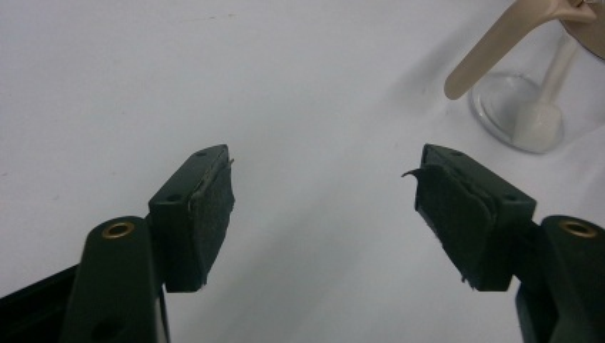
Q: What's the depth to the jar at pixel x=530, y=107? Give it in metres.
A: 0.231 metres
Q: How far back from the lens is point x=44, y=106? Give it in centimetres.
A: 18.0 centimetres
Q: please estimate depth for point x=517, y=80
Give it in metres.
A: 0.244 metres
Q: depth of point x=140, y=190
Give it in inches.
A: 6.5 inches
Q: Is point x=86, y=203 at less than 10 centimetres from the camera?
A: No
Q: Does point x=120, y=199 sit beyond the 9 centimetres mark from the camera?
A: Yes
